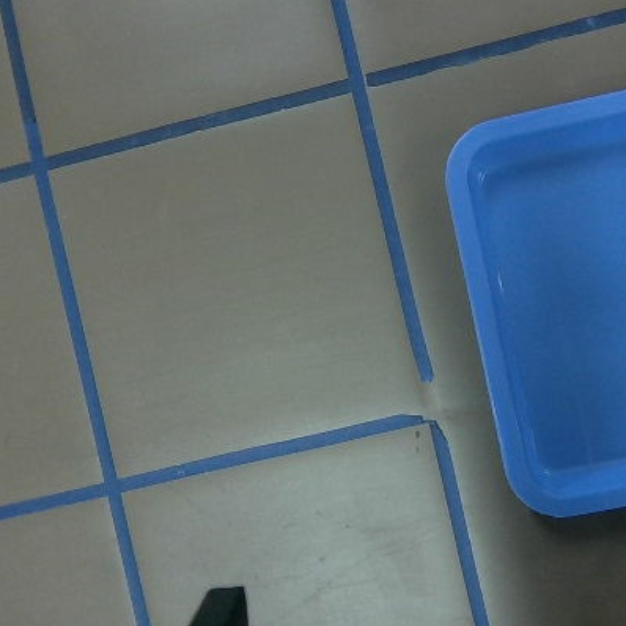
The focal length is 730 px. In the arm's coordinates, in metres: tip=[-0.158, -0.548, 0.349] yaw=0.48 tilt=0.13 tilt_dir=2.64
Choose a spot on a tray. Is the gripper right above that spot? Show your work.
Tray: pixel (477, 266)
Where the gripper would land: (471, 412)
Error right in the image ≈ 0.005 m
Error up in the image ≈ 0.100 m
Image right, in the arm's axes = (cos(yaw), sin(yaw)) = (cos(0.48), sin(0.48)) = (0.887, 0.462)
Image up, in the arm's axes = (-sin(yaw), cos(yaw)) = (-0.462, 0.887)
Move = error right × image right + error up × image up = 0.005 × (0.887, 0.462) + 0.100 × (-0.462, 0.887) = (-0.042, 0.091) m
New position = tip + move = (-0.158, -0.548) + (-0.042, 0.091) = (-0.200, -0.457) m
Distance to move = √((-0.042)² + 0.091²) = 0.100 m
Lined up (within 0.02 m)? 0.100 ≥ 0.02, so no
